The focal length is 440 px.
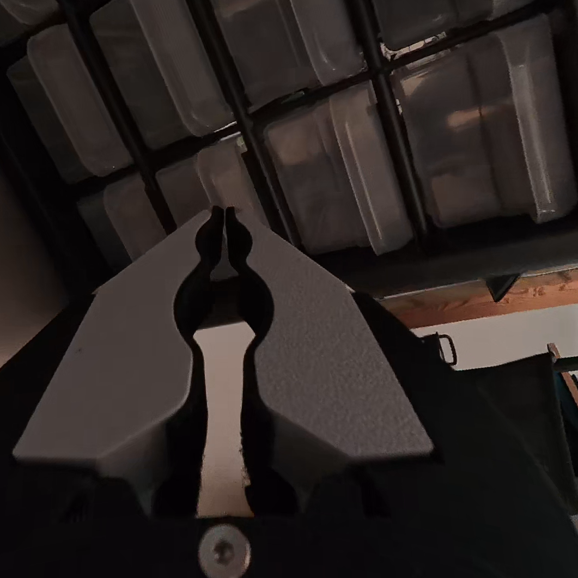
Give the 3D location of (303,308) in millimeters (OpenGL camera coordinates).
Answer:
(2, -3, -93)

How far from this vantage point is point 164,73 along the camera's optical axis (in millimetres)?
136

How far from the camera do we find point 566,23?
113 mm

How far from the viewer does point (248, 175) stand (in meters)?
0.157

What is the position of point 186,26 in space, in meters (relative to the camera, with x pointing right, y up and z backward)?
(-0.035, 0.087, -0.133)

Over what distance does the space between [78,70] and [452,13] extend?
12.5 centimetres

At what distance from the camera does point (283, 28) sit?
0.131 metres

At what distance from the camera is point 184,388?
7.4cm

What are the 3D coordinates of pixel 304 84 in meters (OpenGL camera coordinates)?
(0.004, 0.068, -0.139)

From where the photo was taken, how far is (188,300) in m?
0.097

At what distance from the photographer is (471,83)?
0.422ft

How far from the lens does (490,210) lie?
5.77 inches

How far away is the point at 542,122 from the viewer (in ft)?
0.401
